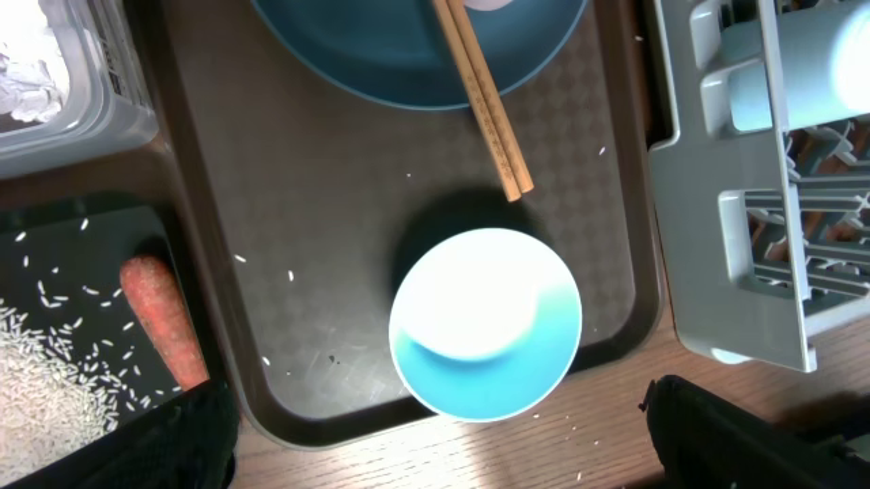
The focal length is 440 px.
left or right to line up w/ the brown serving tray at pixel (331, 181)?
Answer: Left.
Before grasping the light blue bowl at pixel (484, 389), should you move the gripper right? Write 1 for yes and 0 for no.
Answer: 1
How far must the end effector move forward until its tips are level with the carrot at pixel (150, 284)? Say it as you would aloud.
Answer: Fourteen centimetres.
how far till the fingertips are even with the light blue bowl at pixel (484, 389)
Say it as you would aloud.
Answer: Fifteen centimetres.
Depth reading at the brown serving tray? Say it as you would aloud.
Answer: Twenty-eight centimetres.
